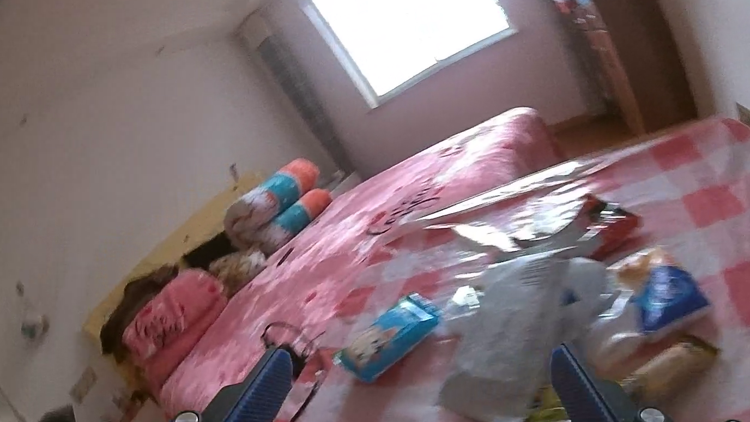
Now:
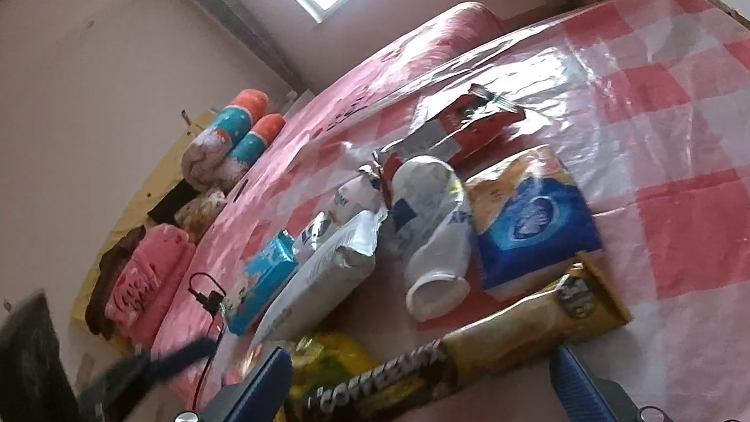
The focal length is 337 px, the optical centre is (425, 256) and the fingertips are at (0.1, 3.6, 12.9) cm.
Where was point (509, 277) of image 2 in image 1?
[661, 325]
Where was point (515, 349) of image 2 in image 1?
[673, 376]
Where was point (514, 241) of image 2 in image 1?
[661, 304]
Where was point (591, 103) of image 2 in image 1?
[684, 213]
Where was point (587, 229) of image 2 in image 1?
[699, 294]
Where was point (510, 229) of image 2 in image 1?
[658, 297]
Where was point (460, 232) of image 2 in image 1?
[629, 304]
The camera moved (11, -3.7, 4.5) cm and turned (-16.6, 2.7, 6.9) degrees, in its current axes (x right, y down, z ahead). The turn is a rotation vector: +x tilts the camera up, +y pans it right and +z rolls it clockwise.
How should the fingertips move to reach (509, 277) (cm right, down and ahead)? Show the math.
Same point in image 1: (661, 325)
Lens distortion: too large to triangulate
Estimated depth ≈ 13.7 cm
Right of the camera = (x - centre x) * depth / focal length = (509 - 425) * 13.7 / 337 = 3.4 cm
Down from the camera = (y - centre y) * depth / focal length = (277 - 256) * 13.7 / 337 = 0.9 cm
From the fingertips = (right, down, depth) - fingertips = (3.4, 0.9, 13.7) - (0.1, 3.6, 12.9) = (3.3, -2.7, 0.8) cm
Between the fingers? no
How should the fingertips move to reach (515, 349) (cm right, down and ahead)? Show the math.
Same point in image 1: (673, 376)
Lens distortion: too large to triangulate
Estimated depth ≈ 11.7 cm
Right of the camera ≈ 3.3 cm
Down from the camera ≈ 3.4 cm
From the fingertips = (right, down, depth) - fingertips = (3.3, 3.4, 11.7) - (0.1, 3.6, 12.9) = (3.2, -0.2, -1.2) cm
Between the fingers? maybe
